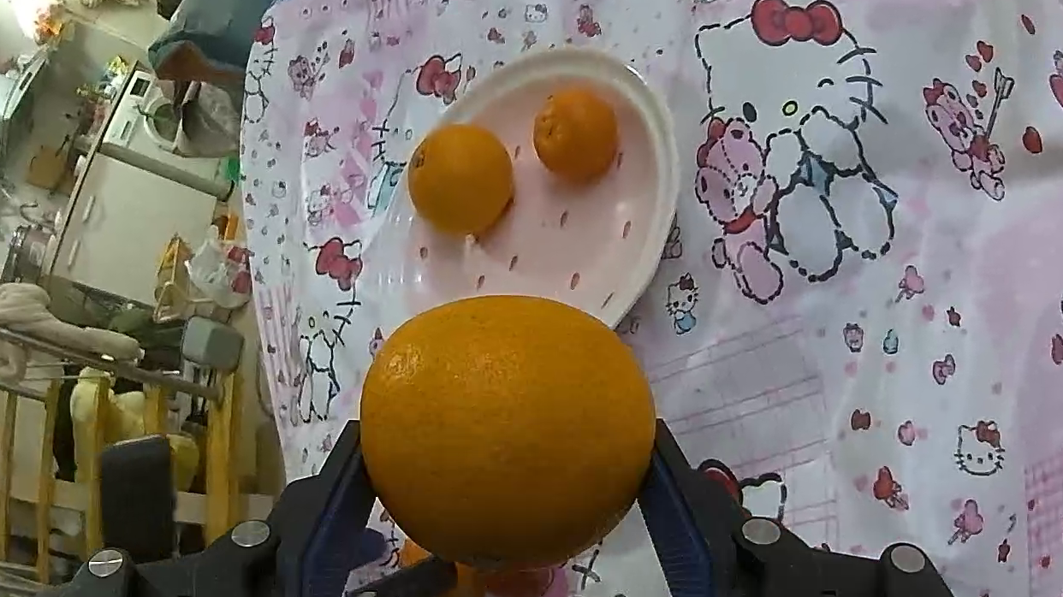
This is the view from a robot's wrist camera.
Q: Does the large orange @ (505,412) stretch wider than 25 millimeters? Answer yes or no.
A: Yes.
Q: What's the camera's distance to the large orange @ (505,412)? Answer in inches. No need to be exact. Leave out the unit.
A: 4
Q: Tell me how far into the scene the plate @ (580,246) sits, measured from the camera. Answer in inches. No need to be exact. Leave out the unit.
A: 10
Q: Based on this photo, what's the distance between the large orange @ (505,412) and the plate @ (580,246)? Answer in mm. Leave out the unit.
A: 180
